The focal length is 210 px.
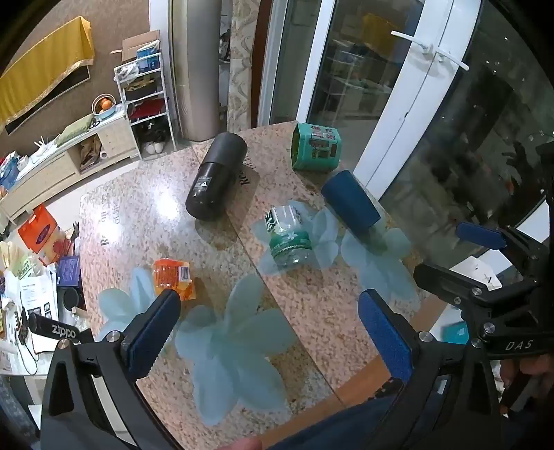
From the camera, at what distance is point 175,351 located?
25.6 cm

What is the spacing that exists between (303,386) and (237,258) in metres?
0.232

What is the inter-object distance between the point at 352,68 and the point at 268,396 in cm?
226.9

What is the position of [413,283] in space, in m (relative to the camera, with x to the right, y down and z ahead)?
(0.291, 0.110, 0.359)

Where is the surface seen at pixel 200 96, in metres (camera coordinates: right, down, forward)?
(-0.519, -0.973, 1.257)

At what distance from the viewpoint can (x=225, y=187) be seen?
356mm

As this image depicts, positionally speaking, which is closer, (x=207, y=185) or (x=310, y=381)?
(x=310, y=381)

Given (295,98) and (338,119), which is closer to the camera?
(295,98)

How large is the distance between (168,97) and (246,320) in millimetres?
1605

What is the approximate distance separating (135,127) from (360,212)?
1.713 meters

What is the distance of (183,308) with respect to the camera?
0.292 metres

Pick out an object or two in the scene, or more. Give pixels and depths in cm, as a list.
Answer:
- blue cup (351, 203): 36.9 cm
- orange cup (173, 279): 25.5 cm
- teal printed cup (317, 147): 40.0 cm
- black tumbler (216, 177): 34.2 cm
- green label (288, 239): 30.5 cm
- speckled table (297, 312): 31.3 cm

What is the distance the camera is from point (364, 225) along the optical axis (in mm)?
362

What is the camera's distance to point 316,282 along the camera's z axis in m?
0.341

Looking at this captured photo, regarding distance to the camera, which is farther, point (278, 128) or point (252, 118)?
point (252, 118)

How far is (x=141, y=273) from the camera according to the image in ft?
1.009

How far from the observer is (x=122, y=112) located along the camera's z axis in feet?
3.607

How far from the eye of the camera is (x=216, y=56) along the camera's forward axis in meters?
1.104
